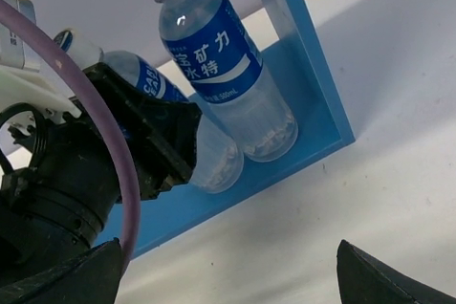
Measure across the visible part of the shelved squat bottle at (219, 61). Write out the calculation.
Actual size ≈ 6.1 cm
Endpoints: (189, 80), (253, 42)
Size in the image = √((253 - 189)² + (80 - 42)²) = 74 px
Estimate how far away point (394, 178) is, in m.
0.34
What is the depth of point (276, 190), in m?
0.39
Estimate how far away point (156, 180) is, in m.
0.27
